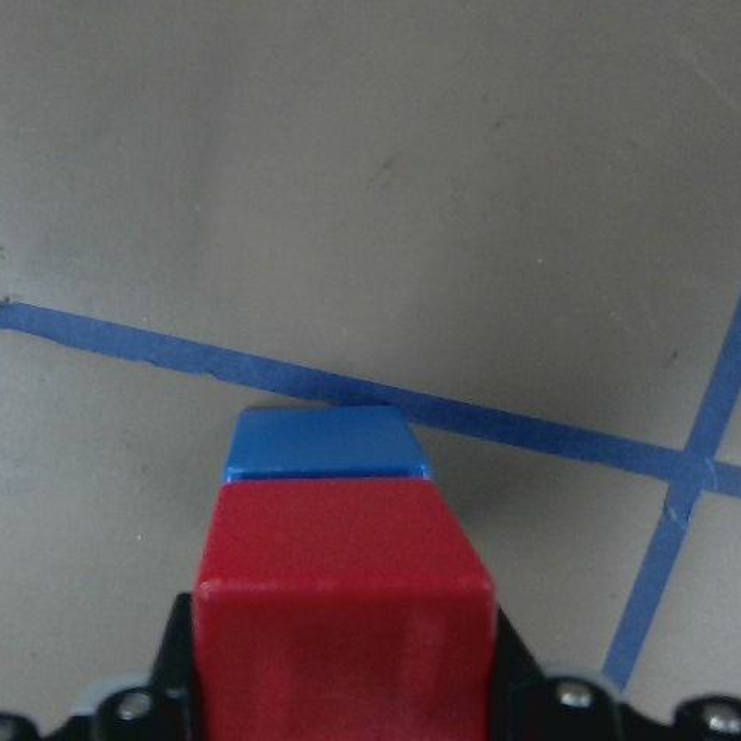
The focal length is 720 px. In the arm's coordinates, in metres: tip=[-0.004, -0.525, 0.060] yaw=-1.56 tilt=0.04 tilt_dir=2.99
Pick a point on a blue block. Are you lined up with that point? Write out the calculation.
Blue block: pixel (324, 445)
Spot straight below the gripper: (330, 628)
Gap right in the picture ≈ 0.000 m
Gap up in the picture ≈ 0.036 m
Picture right, in the arm's axes = (cos(yaw), sin(yaw)) = (cos(-1.56), sin(-1.56)) = (0.011, -1.000)
Picture up, in the arm's axes = (-sin(yaw), cos(yaw)) = (1.000, 0.011)
Move = gap right × picture right + gap up × picture up = 0.000 × (0.011, -1.000) + 0.036 × (1.000, 0.011) = (0.036, 0.000) m
Target = tip + move = (-0.004, -0.525) + (0.036, 0.000) = (0.032, -0.525) m
Length of the move = √(0.036² + 0.000²) = 0.036 m
Lined up (within 0.02 m)? 0.036 ≥ 0.02, so no
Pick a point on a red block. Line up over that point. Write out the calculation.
Red block: pixel (343, 593)
Spot straight below the gripper: (330, 628)
Gap right in the picture ≈ 0.000 m
Gap up in the picture ≈ 0.025 m
Picture right, in the arm's axes = (cos(yaw), sin(yaw)) = (cos(-1.56), sin(-1.56)) = (0.011, -1.000)
Picture up, in the arm's axes = (-sin(yaw), cos(yaw)) = (1.000, 0.011)
Move = gap right × picture right + gap up × picture up = 0.000 × (0.011, -1.000) + 0.025 × (1.000, 0.011) = (0.025, 0.000) m
Target = tip + move = (-0.004, -0.525) + (0.025, 0.000) = (0.021, -0.525) m
Length of the move = √(0.025² + 0.000²) = 0.025 m
Already lined up (within 0.02 m)? 0.025 ≥ 0.02, so no
